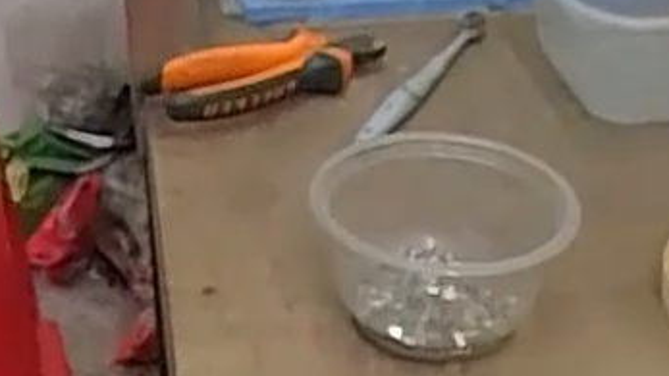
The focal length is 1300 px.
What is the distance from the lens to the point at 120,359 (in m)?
1.582

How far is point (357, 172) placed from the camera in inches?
23.88

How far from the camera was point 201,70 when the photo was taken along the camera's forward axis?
758 mm

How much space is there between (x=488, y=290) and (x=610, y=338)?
0.194 ft

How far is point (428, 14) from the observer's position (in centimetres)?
85.2

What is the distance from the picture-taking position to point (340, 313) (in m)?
0.593

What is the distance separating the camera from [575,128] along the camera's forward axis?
2.451ft

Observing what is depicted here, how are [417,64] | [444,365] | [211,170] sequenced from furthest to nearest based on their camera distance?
[417,64]
[211,170]
[444,365]

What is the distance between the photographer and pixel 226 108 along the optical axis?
72.0 centimetres

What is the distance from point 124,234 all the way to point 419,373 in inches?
45.06

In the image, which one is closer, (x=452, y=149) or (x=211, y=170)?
(x=452, y=149)

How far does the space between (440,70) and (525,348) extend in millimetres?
256

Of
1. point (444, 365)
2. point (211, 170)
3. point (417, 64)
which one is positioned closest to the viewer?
point (444, 365)

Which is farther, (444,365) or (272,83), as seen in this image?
(272,83)

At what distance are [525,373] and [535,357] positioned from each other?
0.040 feet

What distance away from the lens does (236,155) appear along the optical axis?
0.706 meters

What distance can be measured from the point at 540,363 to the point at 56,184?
119.8cm

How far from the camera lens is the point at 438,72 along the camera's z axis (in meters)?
0.780

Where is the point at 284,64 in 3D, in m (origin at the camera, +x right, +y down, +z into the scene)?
(-0.028, -0.070, 0.741)

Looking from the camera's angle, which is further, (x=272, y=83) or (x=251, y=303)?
(x=272, y=83)

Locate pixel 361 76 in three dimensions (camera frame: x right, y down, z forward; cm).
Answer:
(1.6, -6.6, 77.0)

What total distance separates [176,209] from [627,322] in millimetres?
231

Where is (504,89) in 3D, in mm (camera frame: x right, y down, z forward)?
(102, -59, 777)
